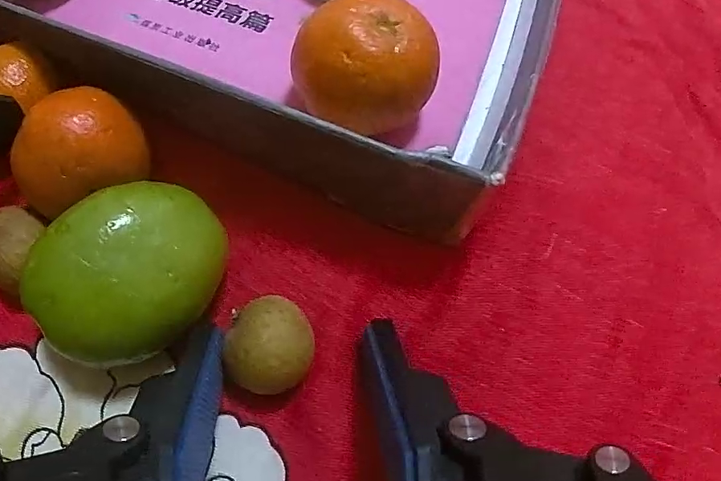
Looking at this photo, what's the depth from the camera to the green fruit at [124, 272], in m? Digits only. 0.105
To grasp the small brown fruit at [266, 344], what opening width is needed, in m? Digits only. 0.021
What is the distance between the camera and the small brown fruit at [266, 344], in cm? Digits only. 10.9
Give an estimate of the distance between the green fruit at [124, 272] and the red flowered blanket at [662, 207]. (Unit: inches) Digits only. 6.5
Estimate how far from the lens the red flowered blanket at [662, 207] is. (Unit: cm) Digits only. 13.4
